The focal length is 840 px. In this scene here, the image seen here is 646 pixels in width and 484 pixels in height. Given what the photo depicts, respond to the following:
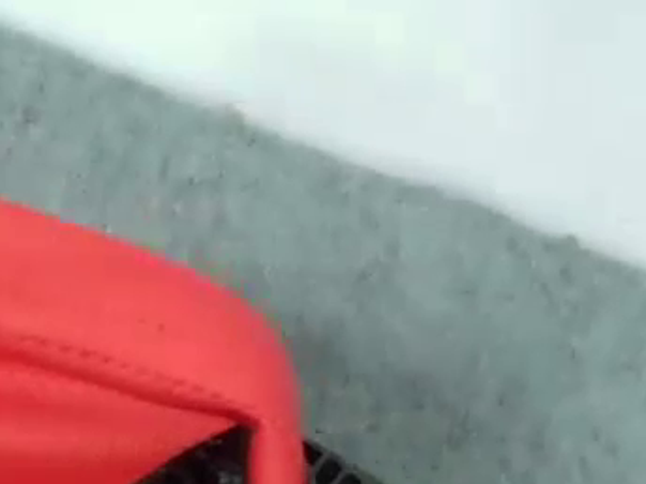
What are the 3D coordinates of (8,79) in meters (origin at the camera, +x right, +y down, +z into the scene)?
(-0.107, -0.055, 0.297)

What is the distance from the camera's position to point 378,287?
0.299 meters

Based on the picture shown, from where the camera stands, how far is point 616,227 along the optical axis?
1.096 feet

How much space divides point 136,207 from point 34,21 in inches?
3.09

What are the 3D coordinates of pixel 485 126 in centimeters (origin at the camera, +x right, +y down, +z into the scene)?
(5.8, -4.1, 30.6)

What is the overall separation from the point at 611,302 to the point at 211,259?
157 mm

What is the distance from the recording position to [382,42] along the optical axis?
0.284 m

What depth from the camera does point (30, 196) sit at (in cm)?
27.8

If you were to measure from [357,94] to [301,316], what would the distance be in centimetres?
8.2

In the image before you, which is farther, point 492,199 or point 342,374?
point 492,199

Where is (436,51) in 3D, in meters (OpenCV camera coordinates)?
(0.037, -0.062, 0.283)

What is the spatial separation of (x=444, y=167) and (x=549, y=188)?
0.041m

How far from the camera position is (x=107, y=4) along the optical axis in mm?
294

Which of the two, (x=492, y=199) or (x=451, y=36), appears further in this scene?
(x=492, y=199)

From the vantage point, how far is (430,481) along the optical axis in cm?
26.9

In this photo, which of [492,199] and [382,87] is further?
[492,199]

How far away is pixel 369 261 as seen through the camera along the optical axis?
0.303 m

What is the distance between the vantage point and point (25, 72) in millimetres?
300

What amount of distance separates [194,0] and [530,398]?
0.177m

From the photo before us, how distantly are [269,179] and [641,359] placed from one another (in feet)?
0.513

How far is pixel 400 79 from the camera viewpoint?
0.296 metres
